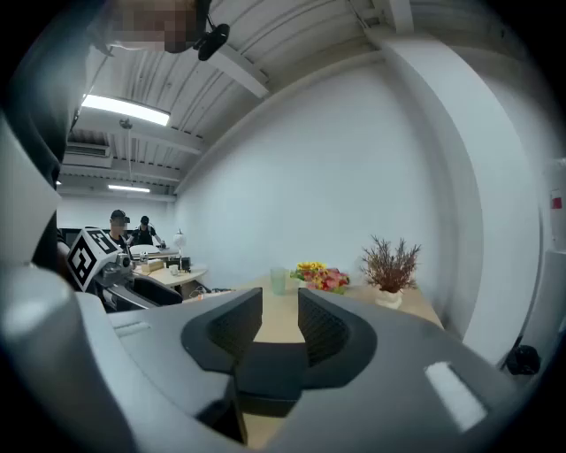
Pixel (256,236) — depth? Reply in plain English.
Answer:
Pixel (256,236) has a depth from the camera of 132.1 cm.
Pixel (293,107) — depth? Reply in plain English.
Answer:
The depth at pixel (293,107) is 108.9 cm.
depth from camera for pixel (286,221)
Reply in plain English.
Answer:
Pixel (286,221) appears at a camera distance of 111.9 cm.
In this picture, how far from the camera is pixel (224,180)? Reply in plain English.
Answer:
Pixel (224,180) has a depth from the camera of 171.7 cm.
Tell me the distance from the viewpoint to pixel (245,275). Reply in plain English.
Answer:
In camera coordinates, pixel (245,275) has a depth of 143.1 cm.
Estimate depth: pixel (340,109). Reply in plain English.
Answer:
The depth at pixel (340,109) is 82.9 cm.
